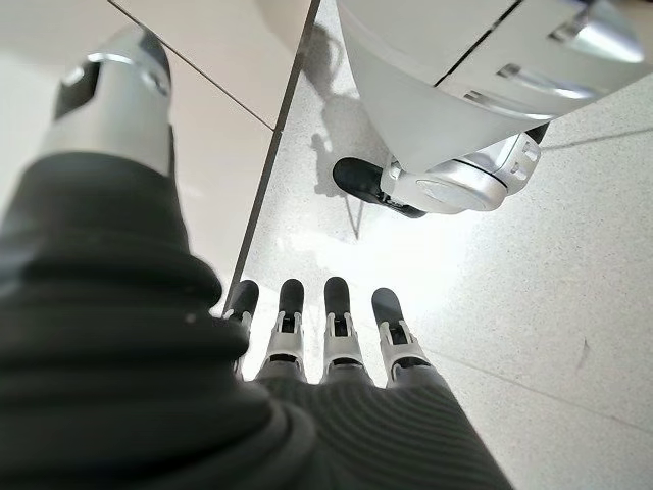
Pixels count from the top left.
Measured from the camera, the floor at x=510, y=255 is 59 cm away.
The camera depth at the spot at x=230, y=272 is 57 cm.
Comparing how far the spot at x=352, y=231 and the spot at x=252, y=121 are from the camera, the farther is the spot at x=352, y=231.
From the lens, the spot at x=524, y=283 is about 58 cm away.
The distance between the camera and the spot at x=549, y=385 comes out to 58 cm.
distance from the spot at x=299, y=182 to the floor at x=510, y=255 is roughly 41 cm
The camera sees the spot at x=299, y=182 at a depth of 63 cm.
